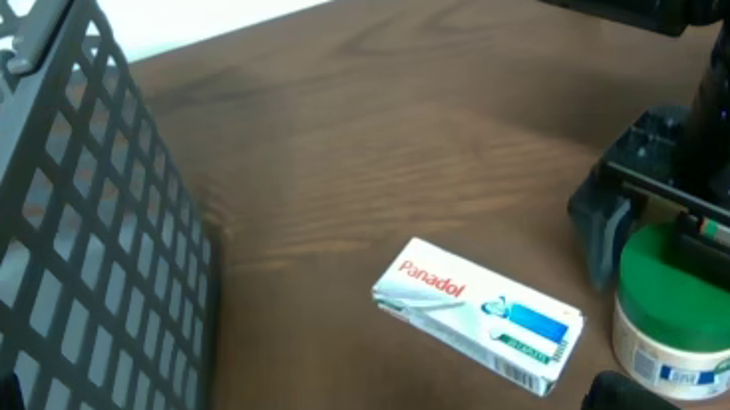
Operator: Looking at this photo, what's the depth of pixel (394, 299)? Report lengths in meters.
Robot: about 0.425 meters
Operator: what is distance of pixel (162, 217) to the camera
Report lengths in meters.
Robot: about 0.382 meters
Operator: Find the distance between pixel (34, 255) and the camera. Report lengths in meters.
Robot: about 0.239 meters
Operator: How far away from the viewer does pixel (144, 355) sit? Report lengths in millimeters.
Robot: about 326 millimeters
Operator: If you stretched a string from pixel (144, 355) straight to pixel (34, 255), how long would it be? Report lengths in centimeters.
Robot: about 10.5 centimeters
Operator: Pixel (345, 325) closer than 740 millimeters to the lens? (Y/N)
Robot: Y
